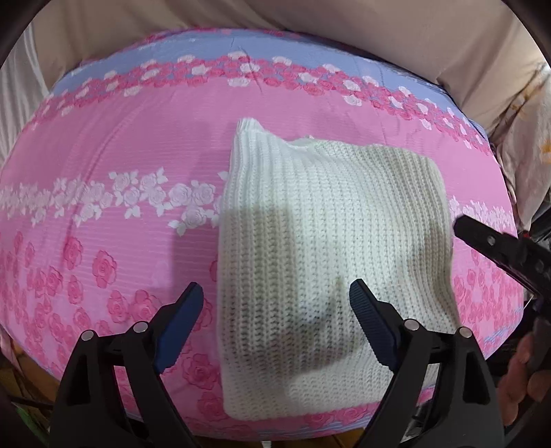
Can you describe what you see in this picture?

A pale, creased piece of cloth lies on a pink and blue floral bedsheet, with dark gripper parts visible at the bottom and right edges.

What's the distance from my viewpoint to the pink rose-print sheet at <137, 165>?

~207 millimeters

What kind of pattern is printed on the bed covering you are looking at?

a floral print

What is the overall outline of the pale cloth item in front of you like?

It has an irregular outline that is narrower at the top and wider toward the bottom.

